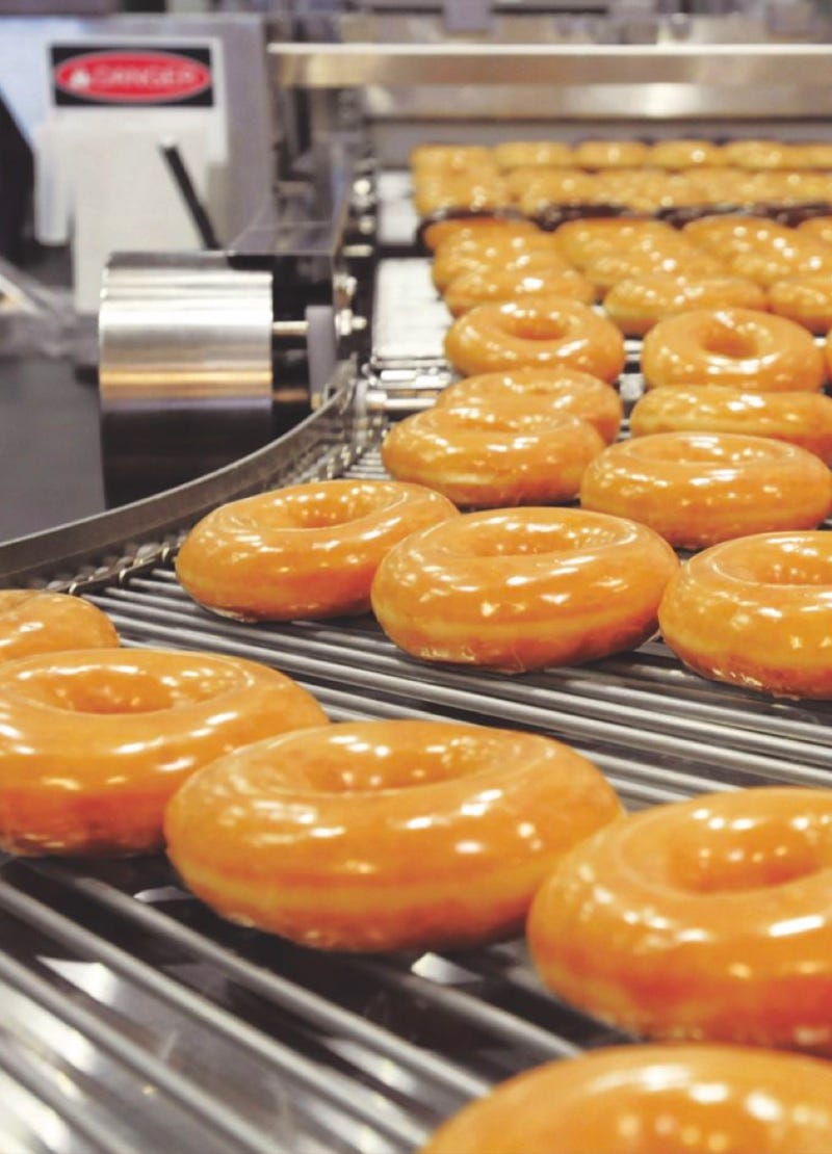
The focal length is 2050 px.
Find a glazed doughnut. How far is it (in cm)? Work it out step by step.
Position in the image: (383, 832)
Endpoints: (169, 849), (619, 811)
Apparent size = sqrt((619 - 169)**2 + (849 - 811)**2) = 452 px
True size ~ 9.3 cm
Depth = focal length * true size / apparent size = 2050 * 9.3 / 452 = 42.2 cm
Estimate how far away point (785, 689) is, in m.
0.506
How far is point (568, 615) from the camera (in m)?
0.518
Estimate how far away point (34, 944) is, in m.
0.431
